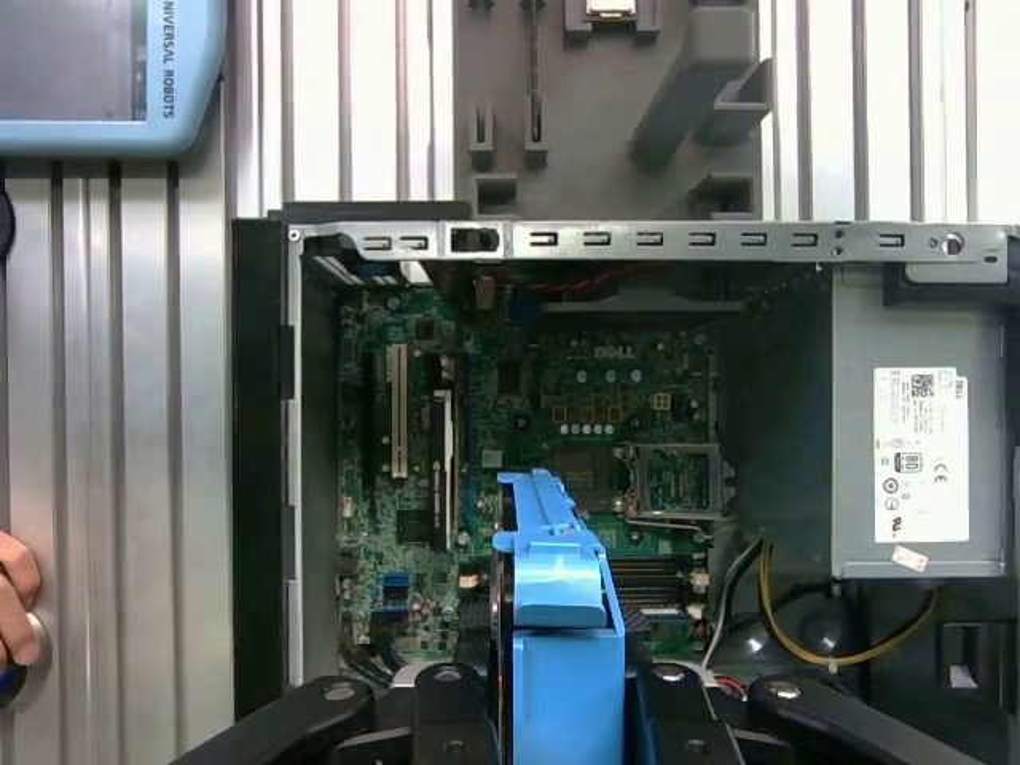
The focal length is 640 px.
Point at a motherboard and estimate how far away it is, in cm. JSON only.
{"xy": [455, 397], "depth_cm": 34.6}
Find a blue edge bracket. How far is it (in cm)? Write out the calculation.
Pixel: (568, 620)
Edges: (513, 623), (620, 613)
Size in the image = √((620 - 513)² + (623 - 613)²) = 107 px
Actual size ≈ 2.1 cm
Depth = focal length × actual size / size in the image = 640 × 2.1 / 107 = 12.6 cm
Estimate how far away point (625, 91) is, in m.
0.427
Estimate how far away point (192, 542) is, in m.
0.432
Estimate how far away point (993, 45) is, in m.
0.441
